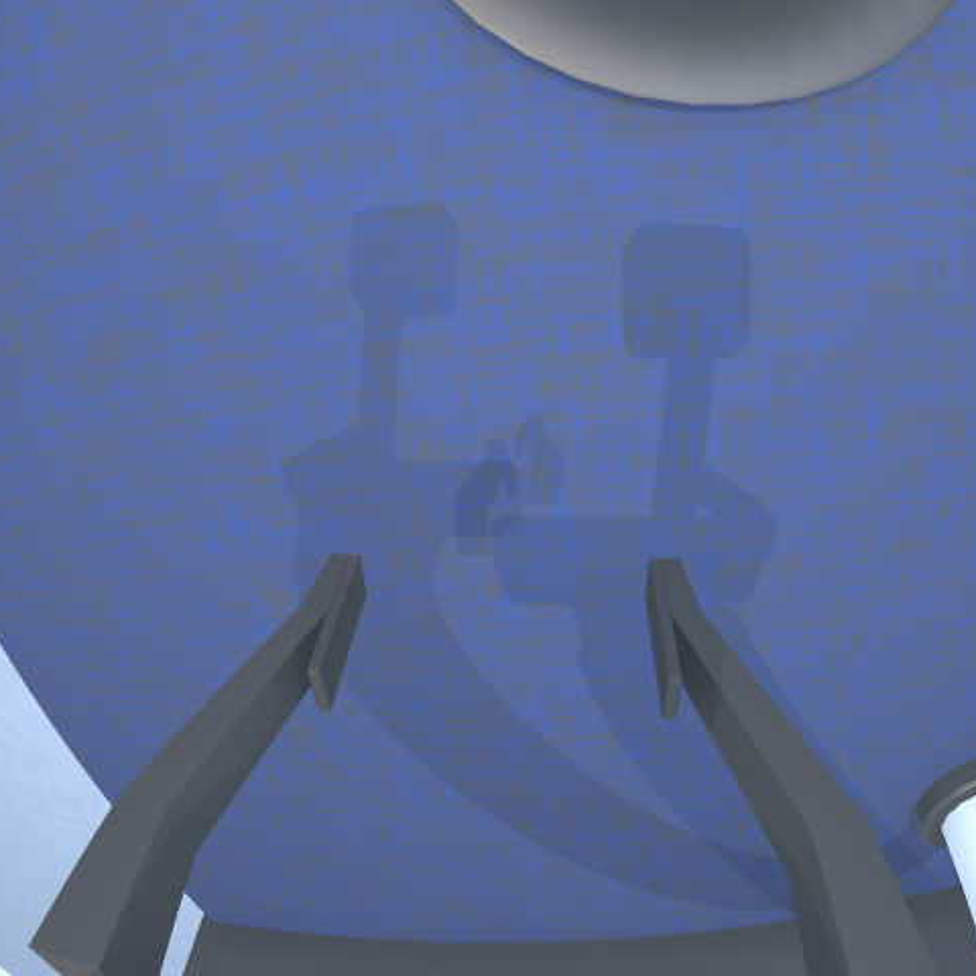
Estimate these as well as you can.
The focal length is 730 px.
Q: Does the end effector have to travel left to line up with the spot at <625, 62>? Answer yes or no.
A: No
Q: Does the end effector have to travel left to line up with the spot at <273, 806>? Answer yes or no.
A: Yes
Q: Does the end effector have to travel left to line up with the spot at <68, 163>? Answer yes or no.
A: Yes
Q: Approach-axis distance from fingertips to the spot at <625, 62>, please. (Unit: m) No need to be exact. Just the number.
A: 0.16
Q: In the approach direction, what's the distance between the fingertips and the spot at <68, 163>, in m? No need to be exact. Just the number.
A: 0.17
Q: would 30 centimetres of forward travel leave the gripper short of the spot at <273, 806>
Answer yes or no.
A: No
